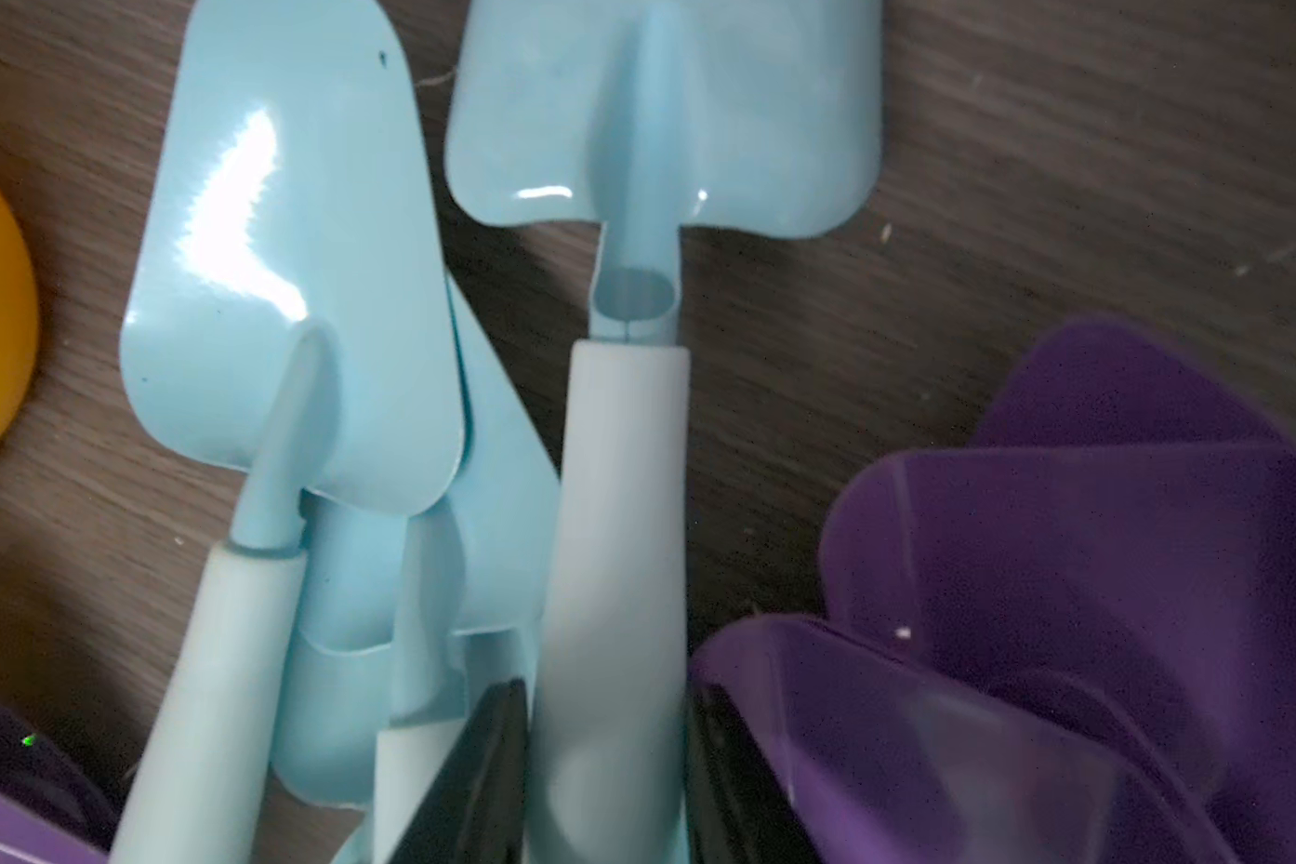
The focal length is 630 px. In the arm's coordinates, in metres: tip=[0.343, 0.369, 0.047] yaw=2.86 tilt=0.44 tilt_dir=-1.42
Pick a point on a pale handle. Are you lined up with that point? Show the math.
Pale handle: pixel (181, 846)
Where the gripper would land: (620, 713)
Gap right in the image ≈ -0.078 m
Gap up in the image ≈ -0.031 m
Image right, in the arm's axes = (cos(yaw), sin(yaw)) = (cos(2.86), sin(2.86)) = (-0.961, 0.278)
Image up, in the arm's axes = (-sin(yaw), cos(yaw)) = (-0.278, -0.961)
Move = gap right × image right + gap up × image up = -0.078 × (-0.961, 0.278) + (-0.031) × (-0.278, -0.961) = (0.084, 0.008) m
New position = tip + move = (0.343, 0.369) + (0.084, 0.008) = (0.427, 0.377) m
Length of the move = √(0.084² + 0.008²) = 0.084 m
Lined up (within 0.02 m)? 0.084 ≥ 0.02, so no
